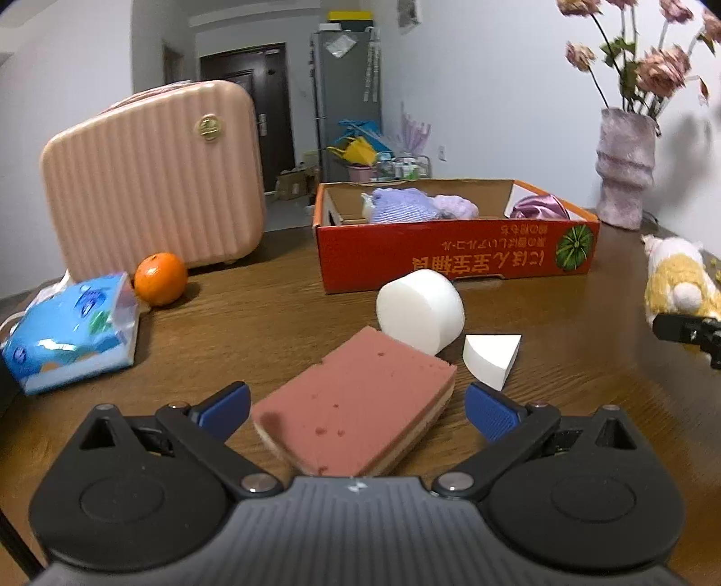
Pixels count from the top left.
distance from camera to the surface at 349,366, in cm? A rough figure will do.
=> About 19 cm
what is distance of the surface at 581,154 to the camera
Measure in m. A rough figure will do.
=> About 0.80 m
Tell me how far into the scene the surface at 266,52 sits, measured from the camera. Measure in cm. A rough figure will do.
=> About 343 cm
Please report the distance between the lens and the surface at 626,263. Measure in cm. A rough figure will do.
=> About 37 cm
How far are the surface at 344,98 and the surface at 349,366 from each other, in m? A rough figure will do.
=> About 2.93 m
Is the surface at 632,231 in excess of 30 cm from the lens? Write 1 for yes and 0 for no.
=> 1
